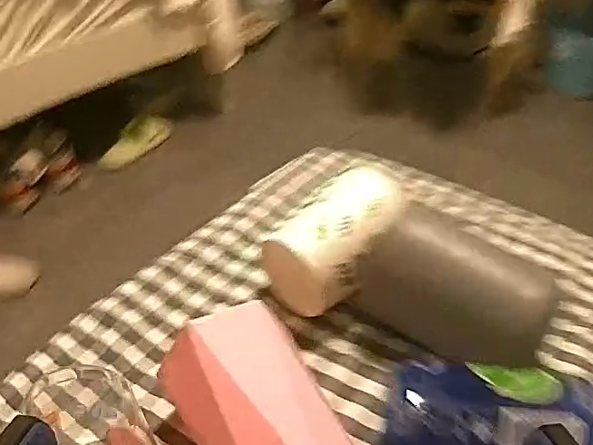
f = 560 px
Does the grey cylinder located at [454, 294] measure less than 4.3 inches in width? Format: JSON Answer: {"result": true}
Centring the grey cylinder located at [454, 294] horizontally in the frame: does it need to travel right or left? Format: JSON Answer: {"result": "left"}
